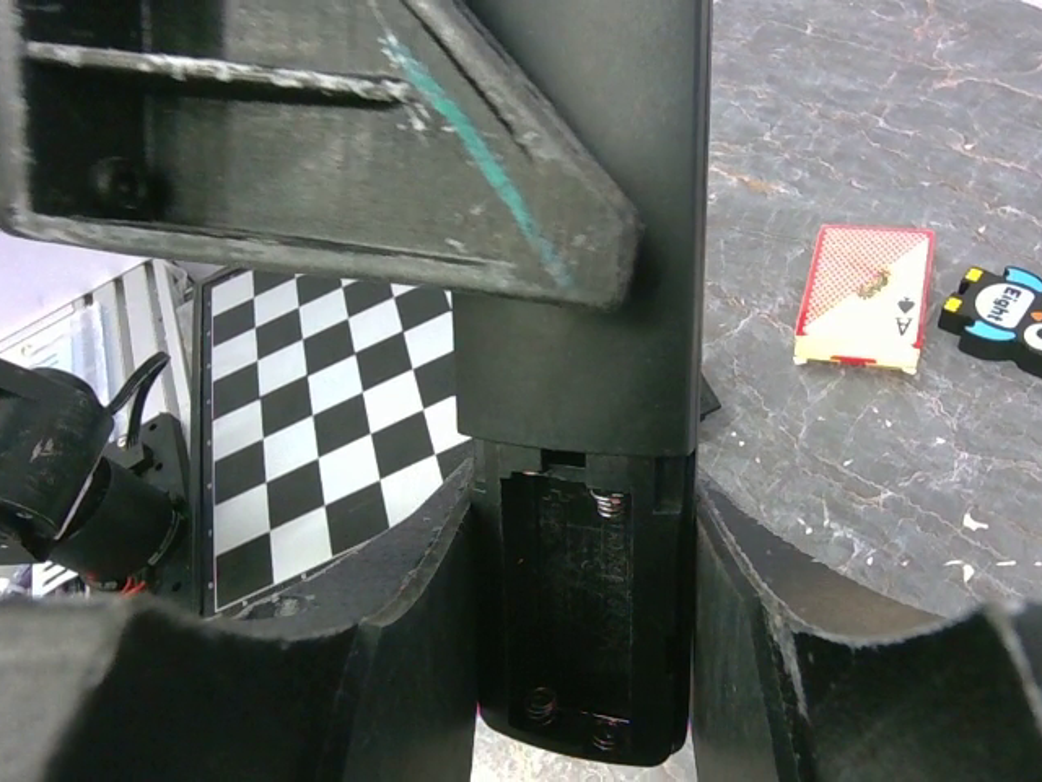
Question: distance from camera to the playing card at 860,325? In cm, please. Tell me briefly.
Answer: Measured from the camera, the playing card at 860,325 is 38.6 cm away.

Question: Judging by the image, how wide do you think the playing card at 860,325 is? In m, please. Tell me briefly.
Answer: The span of the playing card at 860,325 from edge to edge is 0.065 m.

